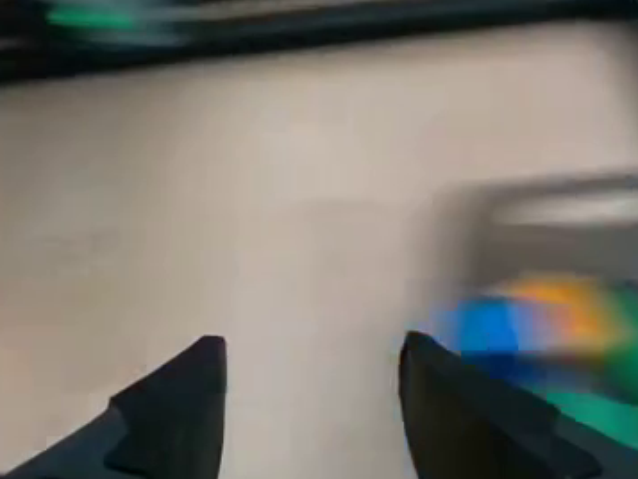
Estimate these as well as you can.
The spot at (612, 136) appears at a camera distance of 13 in.
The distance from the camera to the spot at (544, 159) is 13 in.
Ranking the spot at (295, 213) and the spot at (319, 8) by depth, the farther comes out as the spot at (319, 8).
